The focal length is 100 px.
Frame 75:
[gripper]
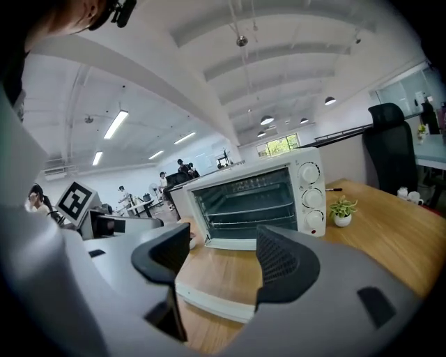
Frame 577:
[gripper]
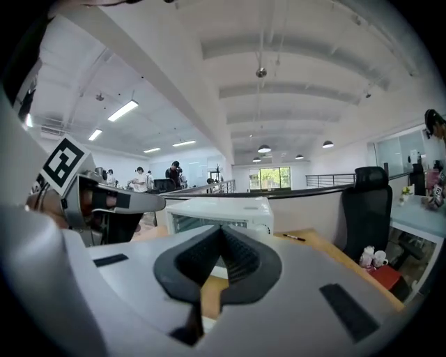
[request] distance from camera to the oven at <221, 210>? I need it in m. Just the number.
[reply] 0.342
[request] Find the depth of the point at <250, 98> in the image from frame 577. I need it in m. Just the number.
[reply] 2.868
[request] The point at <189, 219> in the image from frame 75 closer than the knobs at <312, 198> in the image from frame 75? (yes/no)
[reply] No
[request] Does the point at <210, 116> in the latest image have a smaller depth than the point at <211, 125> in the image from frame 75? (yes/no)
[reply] Yes
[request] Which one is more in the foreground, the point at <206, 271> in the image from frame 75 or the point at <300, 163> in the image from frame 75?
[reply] point at <300, 163> in the image from frame 75
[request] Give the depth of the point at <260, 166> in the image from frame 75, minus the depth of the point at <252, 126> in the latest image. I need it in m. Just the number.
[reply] -4.018
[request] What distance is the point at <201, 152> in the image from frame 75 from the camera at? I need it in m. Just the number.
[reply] 5.152
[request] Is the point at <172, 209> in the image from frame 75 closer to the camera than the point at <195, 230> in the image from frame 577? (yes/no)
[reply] No
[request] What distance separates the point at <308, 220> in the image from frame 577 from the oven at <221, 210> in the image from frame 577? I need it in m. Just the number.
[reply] 0.645
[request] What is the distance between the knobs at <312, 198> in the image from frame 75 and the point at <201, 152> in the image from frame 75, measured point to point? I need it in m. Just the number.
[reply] 5.245
